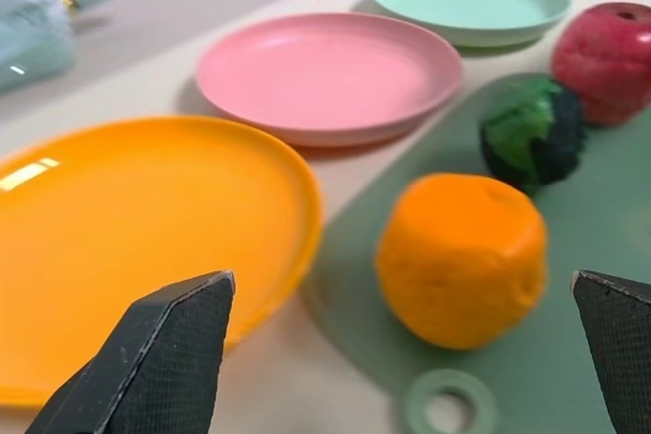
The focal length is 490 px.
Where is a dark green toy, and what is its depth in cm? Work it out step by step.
Location: (533, 136)
Edge pixels: (525, 79), (539, 185)
Span in pixels = sqrt((539 - 525)**2 + (185 - 79)**2) = 107 px
Physical span ~ 5.6 cm
Distance = focal length * physical span / span in pixels = 490 * 5.6 / 107 = 25.6 cm
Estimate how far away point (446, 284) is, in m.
0.175
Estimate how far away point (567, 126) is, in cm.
24.4
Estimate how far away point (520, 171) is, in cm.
25.5
